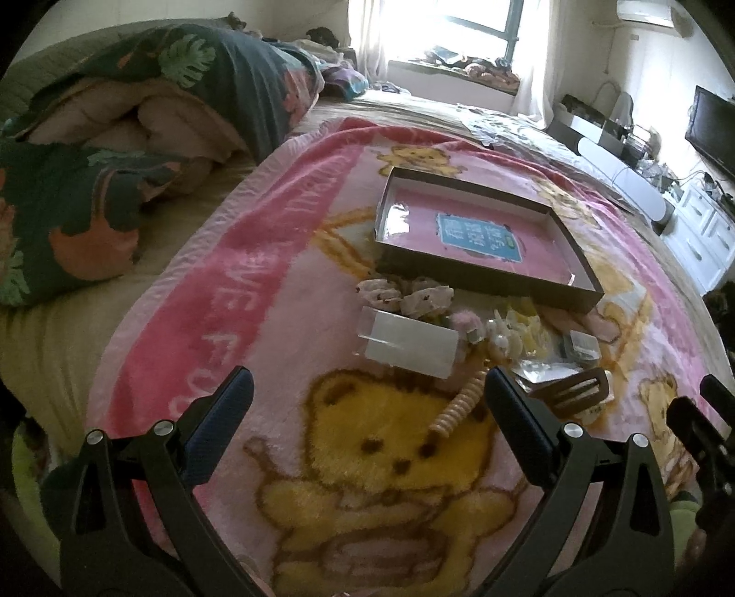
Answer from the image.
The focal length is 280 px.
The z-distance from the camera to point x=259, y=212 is 0.370 m.
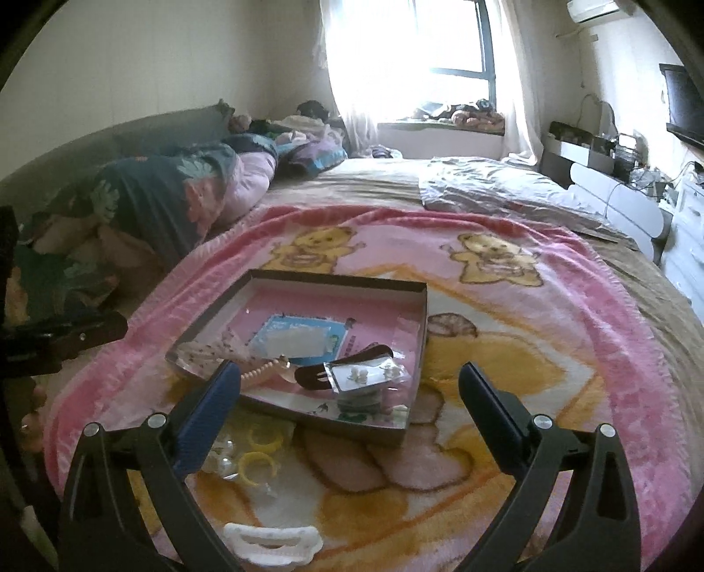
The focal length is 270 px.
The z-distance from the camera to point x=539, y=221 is 0.604 m.
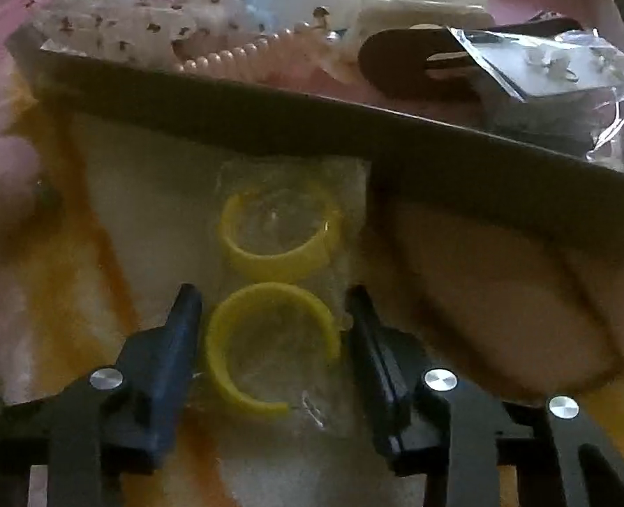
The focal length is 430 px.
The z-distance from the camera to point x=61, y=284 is 0.131 m.
